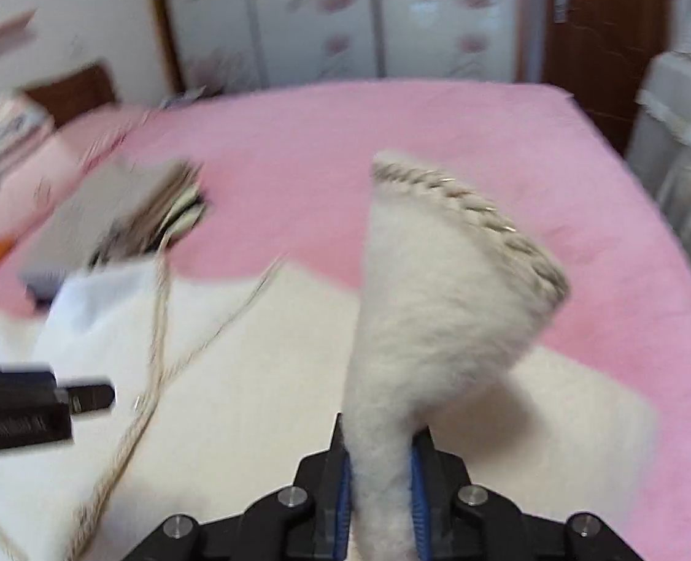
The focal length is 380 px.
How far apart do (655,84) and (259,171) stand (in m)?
1.599

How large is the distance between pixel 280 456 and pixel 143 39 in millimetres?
2602

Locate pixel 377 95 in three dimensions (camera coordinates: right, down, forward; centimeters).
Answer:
(8.8, -57.7, 107.2)

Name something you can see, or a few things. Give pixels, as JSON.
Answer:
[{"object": "sleeve", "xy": [427, 344]}]

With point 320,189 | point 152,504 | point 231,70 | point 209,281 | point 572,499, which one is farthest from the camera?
point 231,70

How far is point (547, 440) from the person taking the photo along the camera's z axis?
9.82 inches

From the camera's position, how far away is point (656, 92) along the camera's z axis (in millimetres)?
1017

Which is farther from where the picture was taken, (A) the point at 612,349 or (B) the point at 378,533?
(A) the point at 612,349

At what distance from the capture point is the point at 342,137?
80.5cm

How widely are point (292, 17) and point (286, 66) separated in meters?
0.317

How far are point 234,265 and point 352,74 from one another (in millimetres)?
1811

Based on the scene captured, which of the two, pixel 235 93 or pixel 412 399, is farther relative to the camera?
pixel 235 93

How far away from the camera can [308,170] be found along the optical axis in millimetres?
687

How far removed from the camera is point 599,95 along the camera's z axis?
1.933 meters

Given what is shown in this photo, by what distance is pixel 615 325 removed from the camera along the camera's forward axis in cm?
32.0

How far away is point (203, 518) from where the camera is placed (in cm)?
24.5

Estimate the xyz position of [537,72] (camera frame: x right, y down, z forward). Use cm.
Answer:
(114.3, -134.1, 186.9)

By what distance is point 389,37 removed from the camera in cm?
167.8
